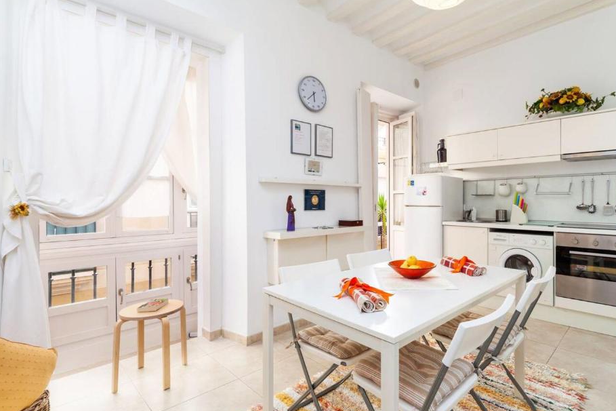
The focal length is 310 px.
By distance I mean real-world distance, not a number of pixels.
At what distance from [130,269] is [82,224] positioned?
1381 millimetres

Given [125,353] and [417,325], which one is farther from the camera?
[125,353]

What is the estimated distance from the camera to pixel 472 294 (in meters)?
1.42

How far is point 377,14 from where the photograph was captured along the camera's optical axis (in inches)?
131

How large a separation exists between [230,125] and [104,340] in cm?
253

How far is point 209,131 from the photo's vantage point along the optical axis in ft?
9.78

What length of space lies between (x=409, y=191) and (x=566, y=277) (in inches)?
72.2

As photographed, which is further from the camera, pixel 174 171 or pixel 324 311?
pixel 174 171

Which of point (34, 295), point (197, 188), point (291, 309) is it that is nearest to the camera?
point (291, 309)

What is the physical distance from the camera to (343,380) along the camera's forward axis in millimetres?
2010

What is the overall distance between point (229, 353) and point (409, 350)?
165 cm

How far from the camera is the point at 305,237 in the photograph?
2982mm

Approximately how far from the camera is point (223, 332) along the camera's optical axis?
117 inches

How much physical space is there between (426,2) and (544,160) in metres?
2.41

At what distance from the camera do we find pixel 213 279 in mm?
2967

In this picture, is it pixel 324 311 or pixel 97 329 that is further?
pixel 97 329

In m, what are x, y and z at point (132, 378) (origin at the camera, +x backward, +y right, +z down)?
(-2.24, -1.24, 1.22)

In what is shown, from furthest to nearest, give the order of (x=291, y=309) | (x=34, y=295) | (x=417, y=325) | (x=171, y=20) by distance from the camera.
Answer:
(x=171, y=20), (x=34, y=295), (x=291, y=309), (x=417, y=325)

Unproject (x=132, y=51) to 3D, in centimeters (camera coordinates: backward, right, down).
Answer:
(-251, -134, -117)

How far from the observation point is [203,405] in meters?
1.92

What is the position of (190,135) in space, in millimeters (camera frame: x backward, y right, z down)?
(-3391, -1234, -734)

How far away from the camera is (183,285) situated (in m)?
3.77

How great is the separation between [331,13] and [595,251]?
135 inches
